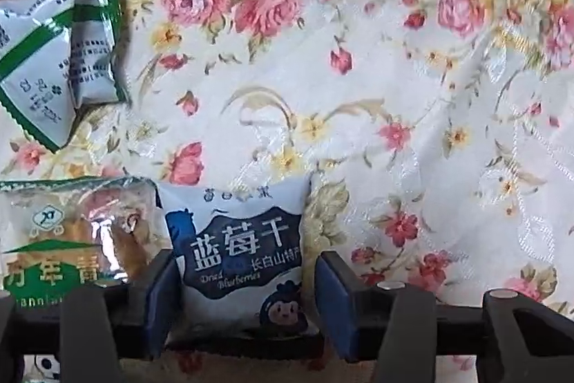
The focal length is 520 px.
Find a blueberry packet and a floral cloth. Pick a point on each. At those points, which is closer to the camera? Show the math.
Blueberry packet: at (235, 243), depth ≈ 14.5 cm
Floral cloth: at (434, 14), depth ≈ 18.0 cm
Compare the depths: 14.5 < 18.0
Answer: blueberry packet
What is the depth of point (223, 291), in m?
0.142
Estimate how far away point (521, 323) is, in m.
0.077
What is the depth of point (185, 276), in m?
0.142
